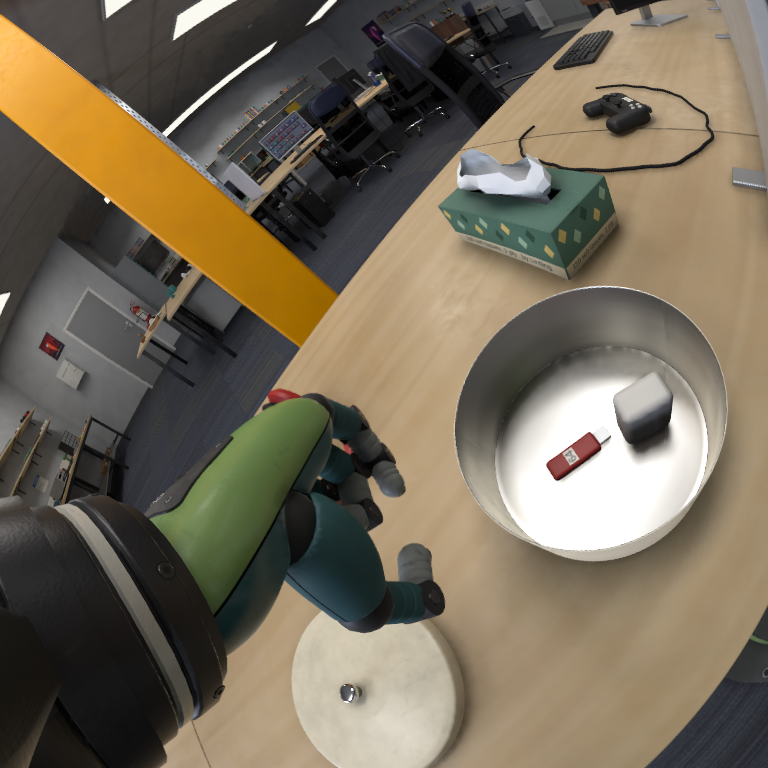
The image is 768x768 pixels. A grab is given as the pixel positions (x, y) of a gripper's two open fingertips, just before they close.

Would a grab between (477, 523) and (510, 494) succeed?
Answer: Yes

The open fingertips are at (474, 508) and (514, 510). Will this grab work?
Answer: No

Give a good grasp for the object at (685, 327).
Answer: [[470, 510], [503, 486]]

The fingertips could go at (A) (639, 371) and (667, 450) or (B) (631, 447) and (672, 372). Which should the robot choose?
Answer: A

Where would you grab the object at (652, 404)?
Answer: [[608, 429], [680, 406]]

